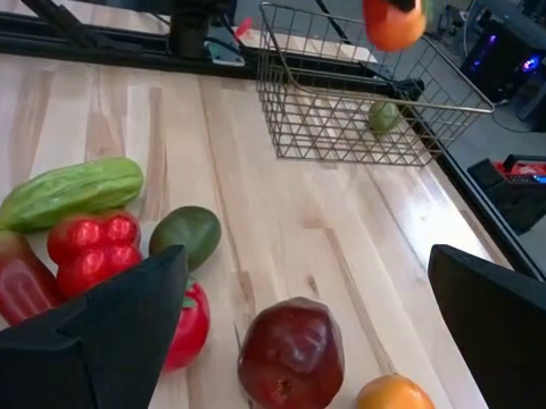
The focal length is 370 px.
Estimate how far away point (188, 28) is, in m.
0.519
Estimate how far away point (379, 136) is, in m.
0.578
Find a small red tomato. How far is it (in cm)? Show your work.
Location: (195, 322)
Edges: (180, 368), (203, 291)
Size in the image = sqrt((203 - 180)^2 + (368 - 291)^2) = 80 px
Real size ≈ 5.3 cm
Depth = focal length * real size / size in the image = 370 * 5.3 / 80 = 24.5 cm
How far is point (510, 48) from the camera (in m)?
2.827
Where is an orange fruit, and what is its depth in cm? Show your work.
Location: (391, 392)
Edges: (361, 391), (423, 391)
Size in the image = 423 - 361 = 62 px
Real size ≈ 4.4 cm
Depth = focal length * real size / size in the image = 370 * 4.4 / 62 = 26.3 cm
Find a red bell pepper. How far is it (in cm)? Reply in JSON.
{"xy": [93, 242], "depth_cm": 25.2}
